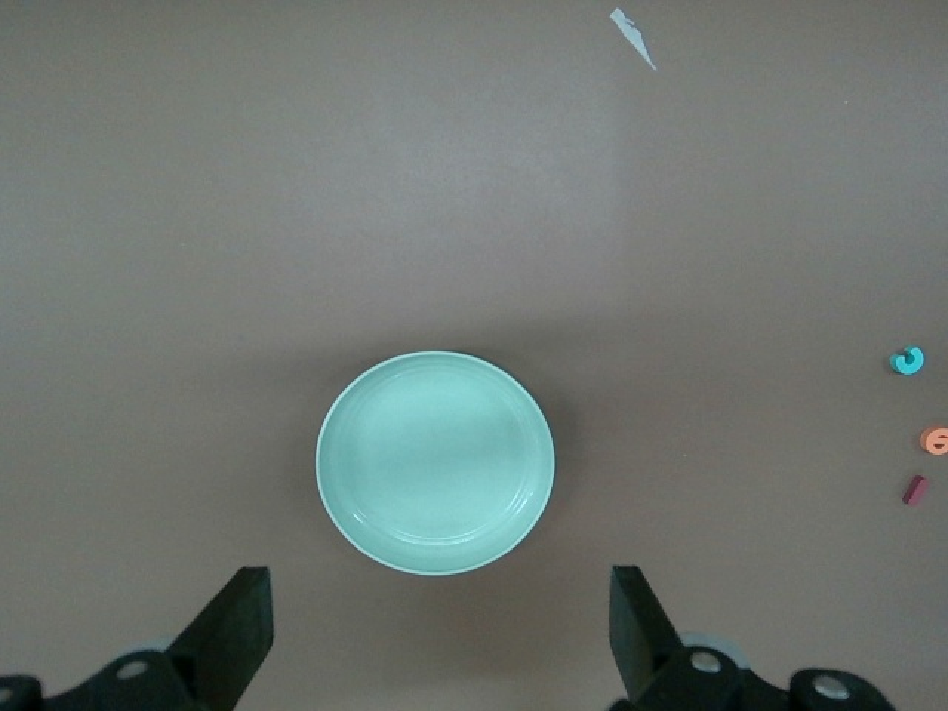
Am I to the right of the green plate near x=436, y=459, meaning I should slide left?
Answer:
yes
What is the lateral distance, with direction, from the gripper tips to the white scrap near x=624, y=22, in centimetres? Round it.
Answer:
right 12 cm
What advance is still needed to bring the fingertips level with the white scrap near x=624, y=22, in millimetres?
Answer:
roughly 303 mm
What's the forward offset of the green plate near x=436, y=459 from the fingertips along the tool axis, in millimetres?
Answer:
roughly 327 mm
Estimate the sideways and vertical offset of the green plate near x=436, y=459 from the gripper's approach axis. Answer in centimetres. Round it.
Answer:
left 3 cm / down 5 cm
